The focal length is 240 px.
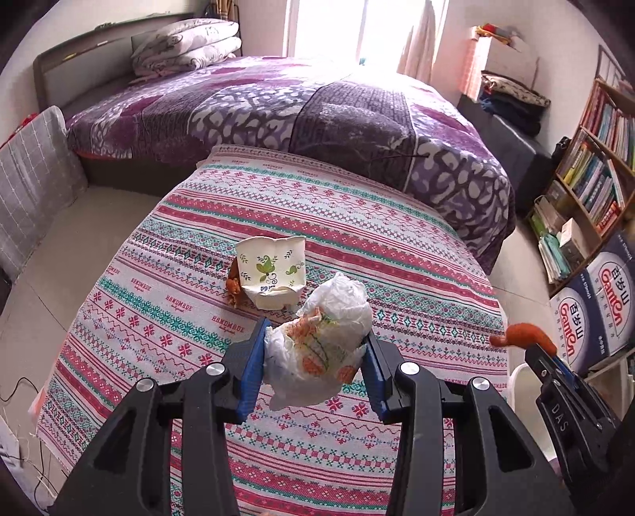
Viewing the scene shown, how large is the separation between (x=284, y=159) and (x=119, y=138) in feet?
2.095

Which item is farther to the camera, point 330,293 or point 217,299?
point 217,299

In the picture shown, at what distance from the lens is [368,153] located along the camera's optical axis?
0.460 metres

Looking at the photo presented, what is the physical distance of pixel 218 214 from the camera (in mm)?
354

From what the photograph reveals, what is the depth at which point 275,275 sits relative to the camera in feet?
0.913

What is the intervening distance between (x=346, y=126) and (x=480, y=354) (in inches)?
18.72

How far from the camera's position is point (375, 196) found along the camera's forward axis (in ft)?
1.368

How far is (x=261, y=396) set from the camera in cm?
21.4

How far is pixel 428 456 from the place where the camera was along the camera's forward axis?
0.041 m

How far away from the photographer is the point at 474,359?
0.253m

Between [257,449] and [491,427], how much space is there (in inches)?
8.59

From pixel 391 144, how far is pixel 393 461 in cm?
52.7

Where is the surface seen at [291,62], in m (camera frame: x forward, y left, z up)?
(1.093, 0.128, 1.194)

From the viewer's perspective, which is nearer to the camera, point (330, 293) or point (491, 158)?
point (330, 293)

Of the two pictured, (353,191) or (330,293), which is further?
(353,191)

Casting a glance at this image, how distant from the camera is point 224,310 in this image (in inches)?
10.60

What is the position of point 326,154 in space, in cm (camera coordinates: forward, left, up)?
(47.8, -2.7, 22.7)

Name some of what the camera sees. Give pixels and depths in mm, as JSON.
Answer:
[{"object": "crumpled wrapper", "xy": [321, 349], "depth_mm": 93}, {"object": "tabletop", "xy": [357, 246], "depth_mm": 337}]
